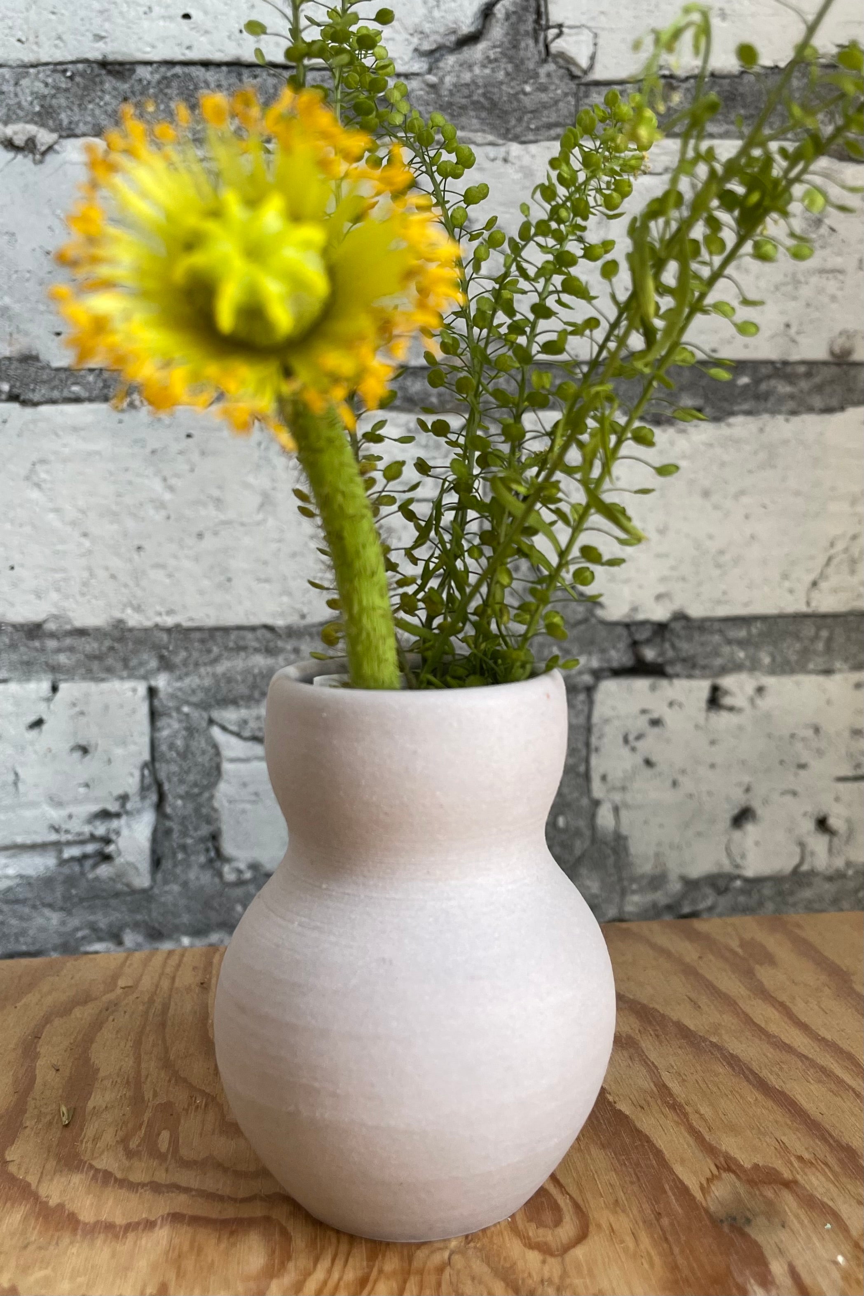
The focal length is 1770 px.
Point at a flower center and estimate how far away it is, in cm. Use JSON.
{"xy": [255, 271], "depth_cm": 23.5}
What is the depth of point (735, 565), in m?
0.44
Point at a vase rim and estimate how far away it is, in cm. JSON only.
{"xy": [341, 668], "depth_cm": 31.2}
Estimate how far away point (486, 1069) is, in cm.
27.2
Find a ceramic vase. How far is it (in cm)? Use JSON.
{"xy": [416, 962], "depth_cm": 27.5}
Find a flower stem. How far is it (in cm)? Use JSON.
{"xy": [350, 546], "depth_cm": 27.2}
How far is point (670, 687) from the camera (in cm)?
44.2
